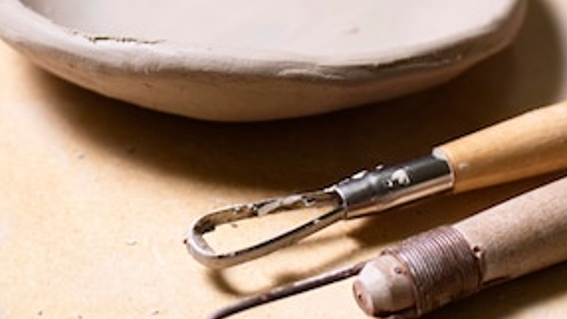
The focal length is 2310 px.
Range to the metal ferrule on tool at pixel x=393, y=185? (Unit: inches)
about 19.1 inches

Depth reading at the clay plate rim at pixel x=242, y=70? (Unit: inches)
about 19.3 inches

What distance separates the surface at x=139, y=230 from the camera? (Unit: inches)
about 19.5 inches

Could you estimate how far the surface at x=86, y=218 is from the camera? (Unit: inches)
about 19.6 inches

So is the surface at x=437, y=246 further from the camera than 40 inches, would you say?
no

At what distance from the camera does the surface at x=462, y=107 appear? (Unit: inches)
about 20.6 inches

